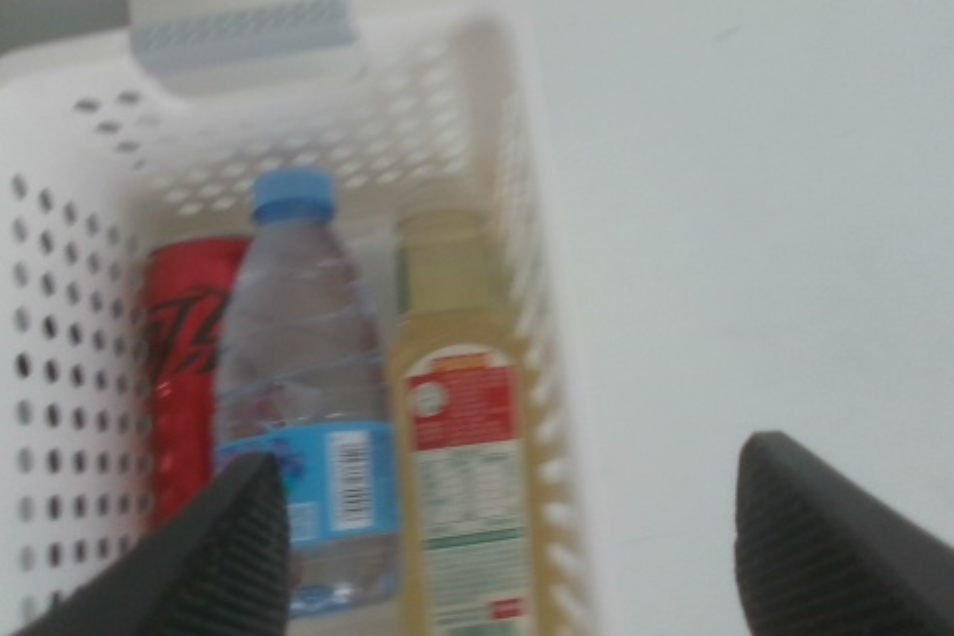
Would a move to the left bring the gripper in line with the red can at column 186, row 332? Write 1 for yes and 0 for no. -> 1
At what distance from the camera does the red can at column 186, row 332 appear? -> 366 mm
How far away is the white perforated plastic basket at column 34, row 324 from the hand's fingertips? -> 244 mm
